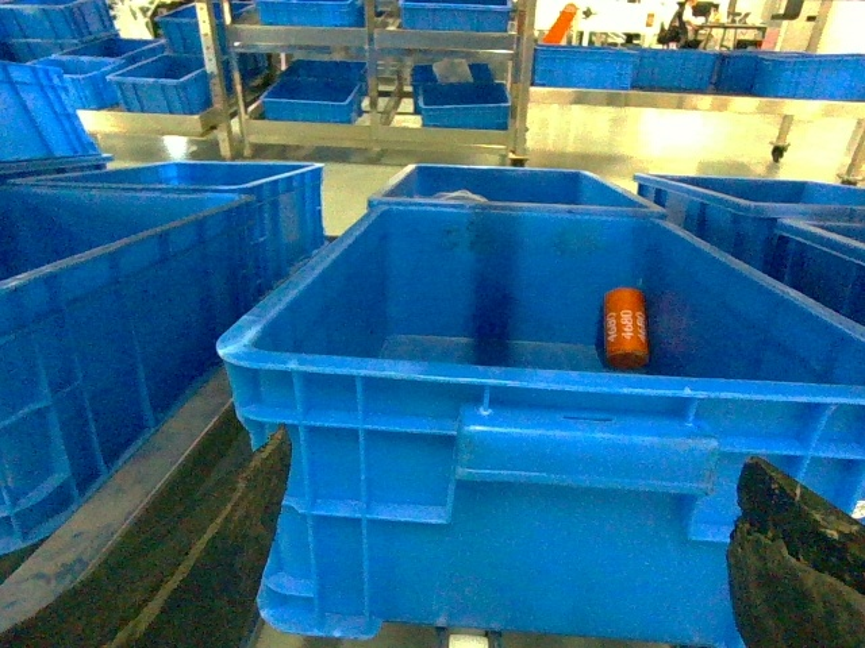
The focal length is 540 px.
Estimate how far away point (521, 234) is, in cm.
60.6
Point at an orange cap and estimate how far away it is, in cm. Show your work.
Position in the image: (626, 334)
Edge pixels: (604, 330), (646, 327)
Size in pixels = sqrt((646 - 604)**2 + (330 - 327)**2) = 42 px
Actual size ~ 4.3 cm
Distance from the camera = focal length * actual size / size in pixels = 540 * 4.3 / 42 = 55.3 cm
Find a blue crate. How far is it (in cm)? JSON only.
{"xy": [479, 465], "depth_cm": 21.9}
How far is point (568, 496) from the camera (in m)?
0.239
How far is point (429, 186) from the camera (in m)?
1.025
